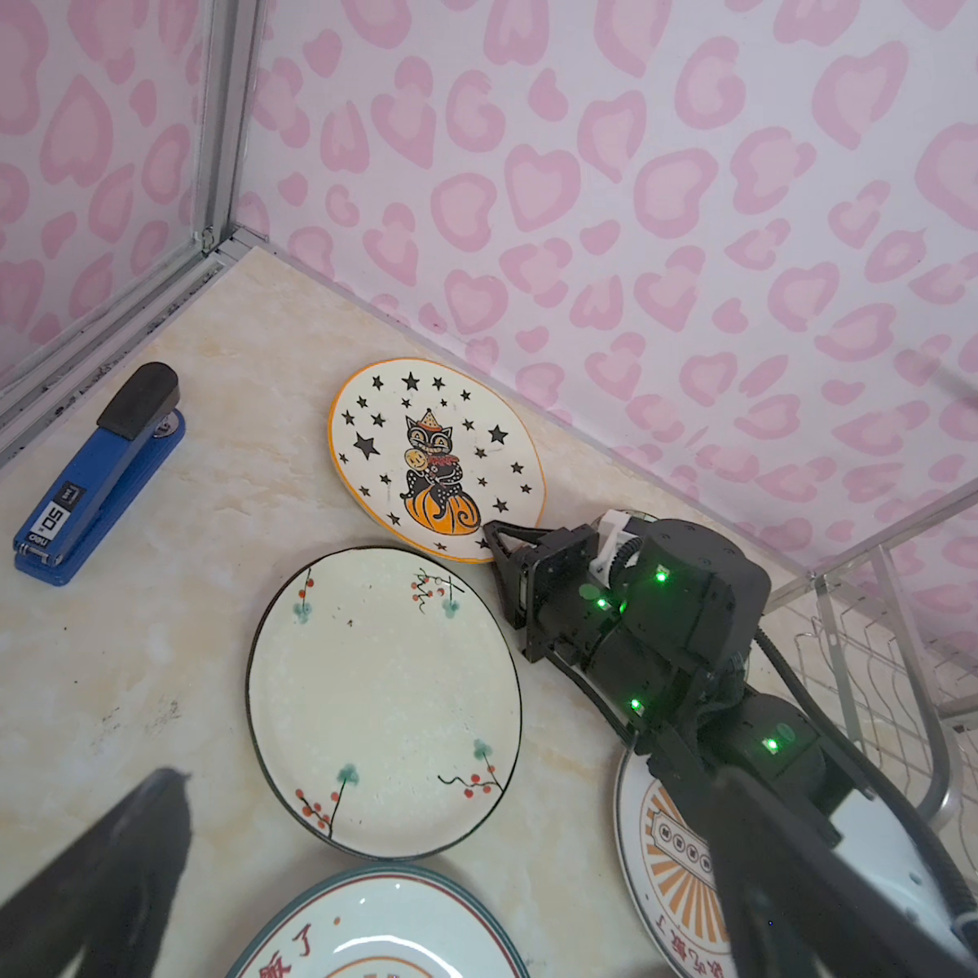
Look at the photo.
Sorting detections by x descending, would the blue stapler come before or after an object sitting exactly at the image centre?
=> After
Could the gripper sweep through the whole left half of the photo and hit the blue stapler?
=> Yes
